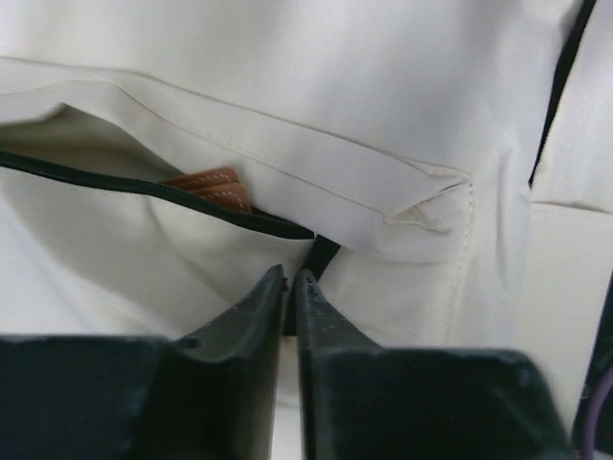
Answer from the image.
1. Can you tell how far point (405,125) is from the camera? Round it. Say it as you would aloud.
sixteen centimetres
2. Let me know the depth of point (345,148). Round it. Say it as you would aloud.
sixteen centimetres
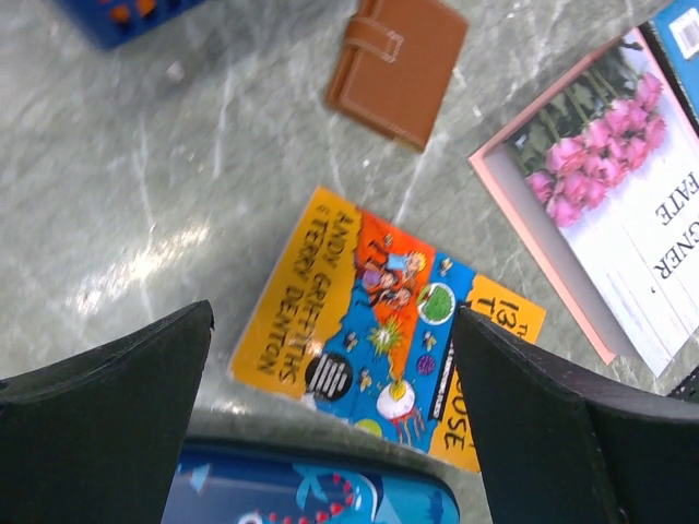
3. Can you tell how far point (502,105) is from the camera? Round it. Say it as you would aloud.
thirty-three centimetres
4. Let me know the depth of point (330,170). Round it. Say it as you would aloud.
twenty-nine centimetres
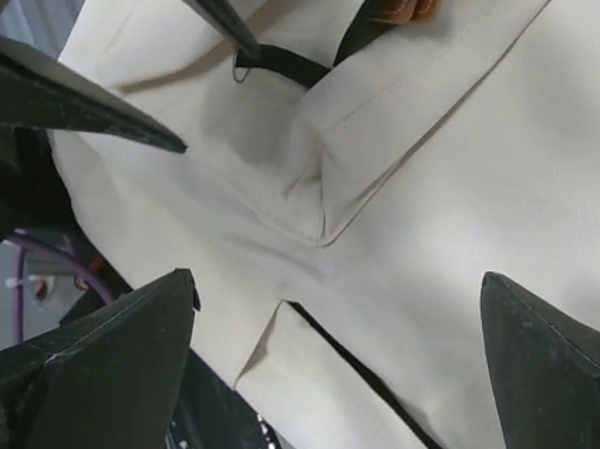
5. Can you tell how far point (521,304) is from the camera? Round it. Say it as you would aloud.
eleven centimetres
6. Let me know the depth of point (302,46). Round it. Say it as you would aloud.
twenty-four centimetres
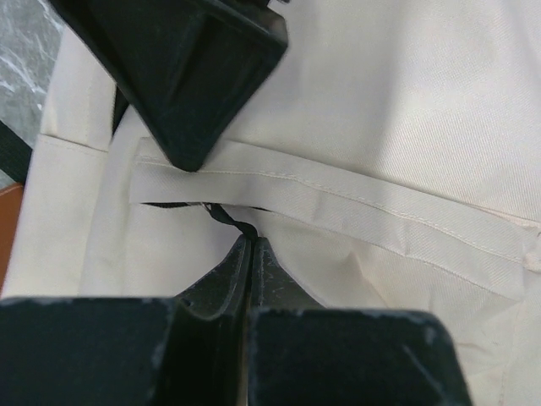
7. Can you tell how far point (289,131) is from the camera? Round it. Say it as you would aloud.
eighteen centimetres
8. Let me know the depth of point (77,65). Round it. Say it as you would aloud.
nineteen centimetres
